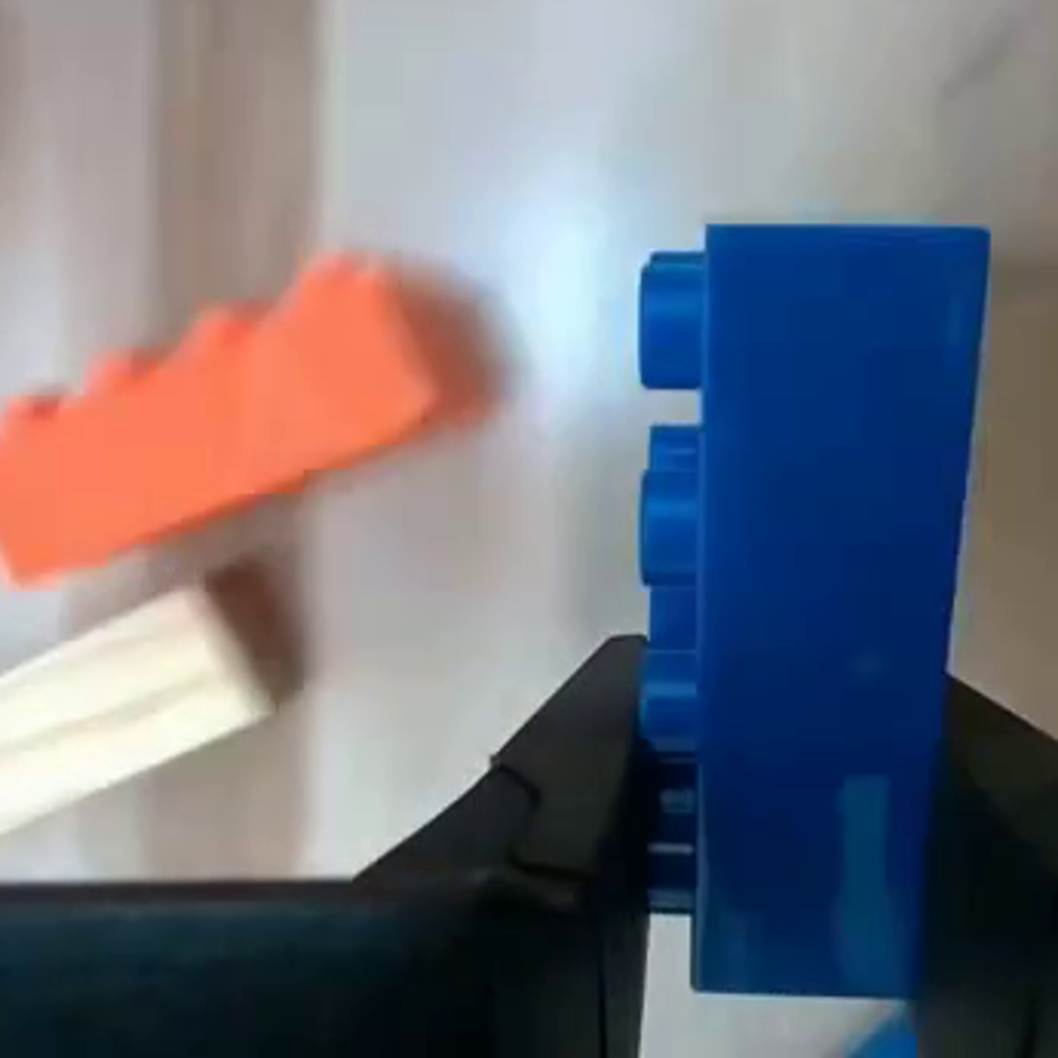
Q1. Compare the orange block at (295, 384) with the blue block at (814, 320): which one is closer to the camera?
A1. blue block

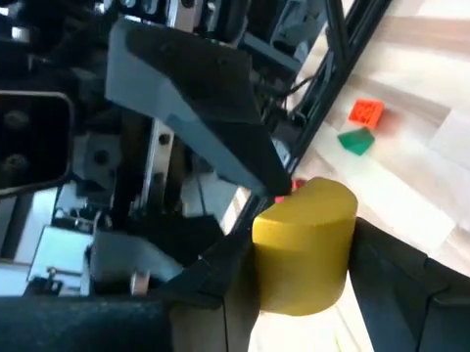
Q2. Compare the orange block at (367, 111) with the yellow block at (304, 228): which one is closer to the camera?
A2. yellow block

